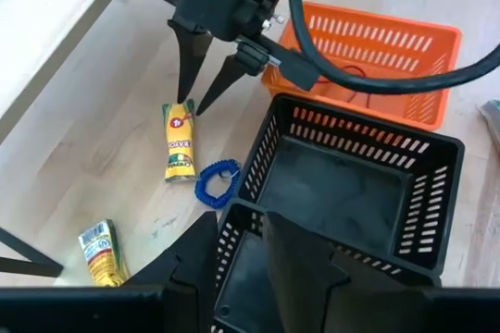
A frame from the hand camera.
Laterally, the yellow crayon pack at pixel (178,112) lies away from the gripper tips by 5 centimeters left.
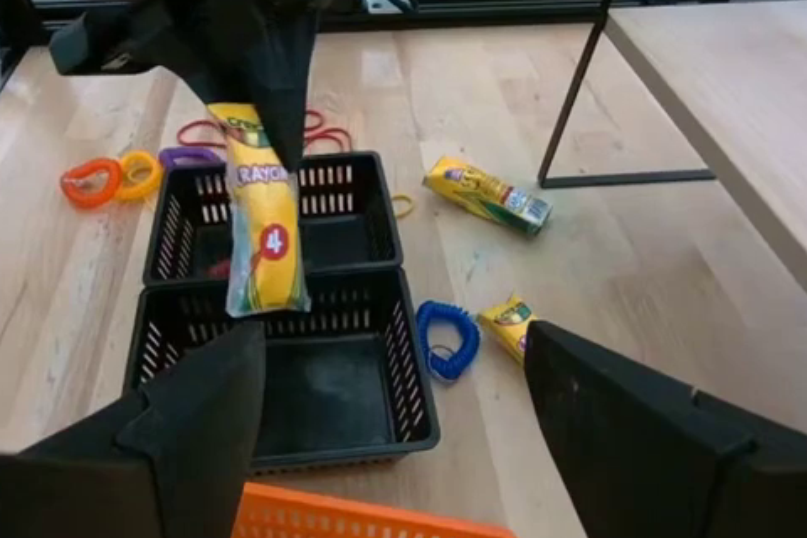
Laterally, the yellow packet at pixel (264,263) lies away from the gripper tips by 4 centimeters left.
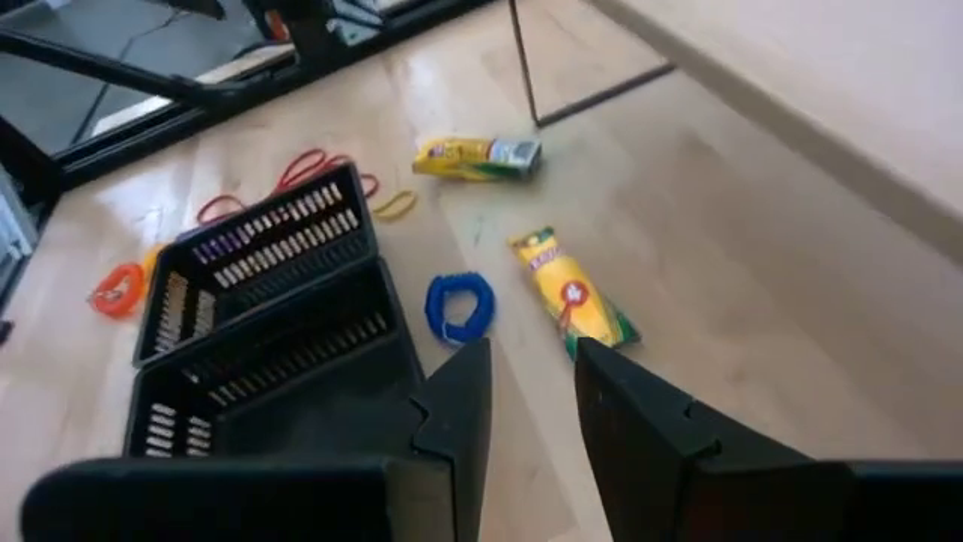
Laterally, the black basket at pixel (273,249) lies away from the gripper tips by 17 centimeters left.
